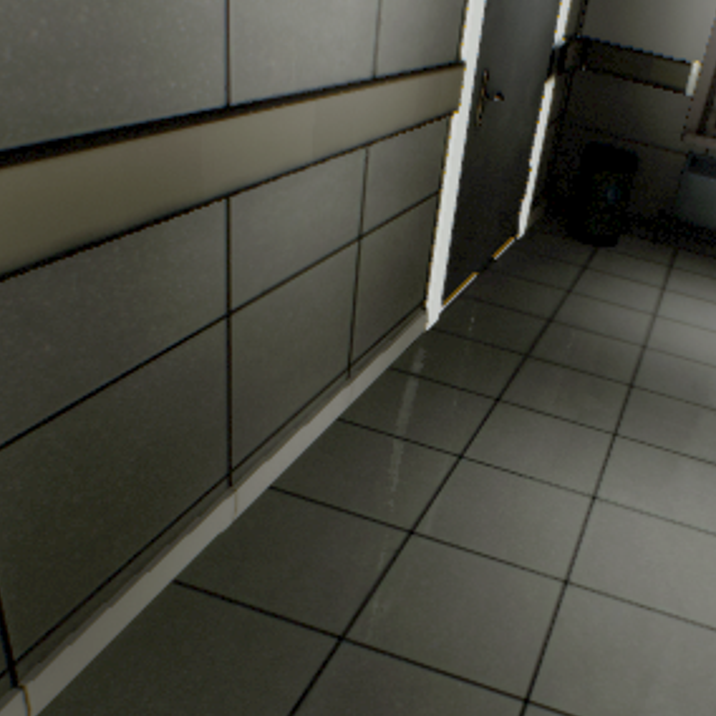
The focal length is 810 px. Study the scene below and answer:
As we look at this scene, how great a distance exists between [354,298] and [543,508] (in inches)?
39.1

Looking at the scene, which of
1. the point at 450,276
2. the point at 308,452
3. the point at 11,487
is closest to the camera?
the point at 11,487

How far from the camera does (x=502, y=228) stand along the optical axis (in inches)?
189

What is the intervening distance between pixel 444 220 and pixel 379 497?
1.50 metres

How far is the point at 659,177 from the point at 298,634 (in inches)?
180

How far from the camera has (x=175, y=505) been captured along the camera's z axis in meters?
2.17

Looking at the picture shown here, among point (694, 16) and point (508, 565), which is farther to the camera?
point (694, 16)

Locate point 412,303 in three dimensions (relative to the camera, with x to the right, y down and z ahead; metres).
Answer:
(0.26, -0.22, 3.61)

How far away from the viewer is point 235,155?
1946 mm

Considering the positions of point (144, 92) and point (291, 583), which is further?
point (291, 583)

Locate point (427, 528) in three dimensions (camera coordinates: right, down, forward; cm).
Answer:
(22, 54, 248)

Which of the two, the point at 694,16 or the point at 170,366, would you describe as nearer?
the point at 170,366

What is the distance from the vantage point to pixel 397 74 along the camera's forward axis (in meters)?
2.82

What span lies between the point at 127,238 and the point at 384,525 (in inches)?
45.6

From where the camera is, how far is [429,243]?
3616 millimetres

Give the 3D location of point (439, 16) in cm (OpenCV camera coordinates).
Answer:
(32, -117, 304)

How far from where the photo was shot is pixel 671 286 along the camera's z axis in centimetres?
486

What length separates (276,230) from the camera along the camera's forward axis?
2314 millimetres

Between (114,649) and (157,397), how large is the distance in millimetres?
610

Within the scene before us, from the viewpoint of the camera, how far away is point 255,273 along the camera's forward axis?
2269mm

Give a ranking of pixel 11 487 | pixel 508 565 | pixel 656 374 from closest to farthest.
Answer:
pixel 11 487 < pixel 508 565 < pixel 656 374

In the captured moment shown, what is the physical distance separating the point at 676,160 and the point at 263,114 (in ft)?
13.9

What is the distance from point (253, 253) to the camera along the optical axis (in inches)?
87.9
